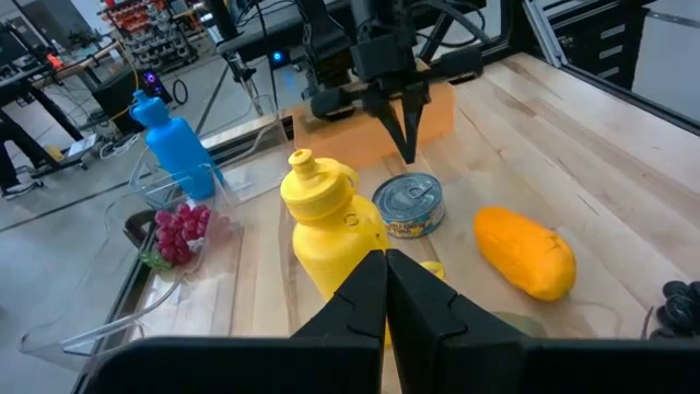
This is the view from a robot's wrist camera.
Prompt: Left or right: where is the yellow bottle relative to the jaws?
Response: left

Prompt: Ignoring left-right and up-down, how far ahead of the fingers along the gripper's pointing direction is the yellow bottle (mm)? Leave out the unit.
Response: 131

